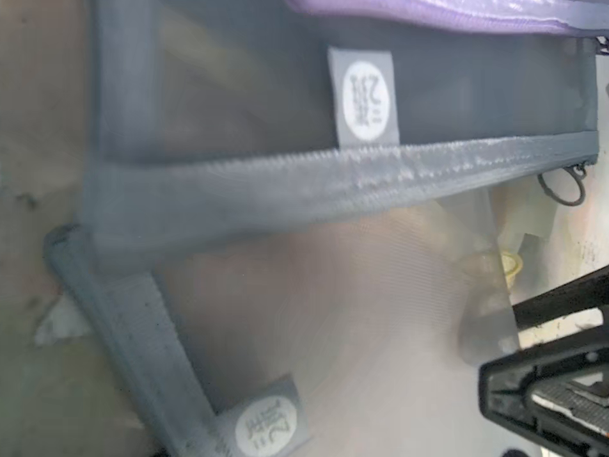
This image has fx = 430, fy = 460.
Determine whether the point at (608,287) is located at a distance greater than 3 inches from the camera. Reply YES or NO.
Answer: YES.
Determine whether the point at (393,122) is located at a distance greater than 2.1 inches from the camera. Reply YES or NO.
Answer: YES.
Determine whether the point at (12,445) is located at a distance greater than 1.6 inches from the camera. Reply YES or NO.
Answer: YES.
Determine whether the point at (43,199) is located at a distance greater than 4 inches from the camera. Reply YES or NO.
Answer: NO.
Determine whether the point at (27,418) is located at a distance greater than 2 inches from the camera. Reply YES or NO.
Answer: YES.
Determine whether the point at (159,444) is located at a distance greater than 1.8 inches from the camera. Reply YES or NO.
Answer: YES.
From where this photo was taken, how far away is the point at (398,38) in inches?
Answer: 4.3 inches.
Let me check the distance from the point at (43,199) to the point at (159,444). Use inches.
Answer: 2.1 inches.
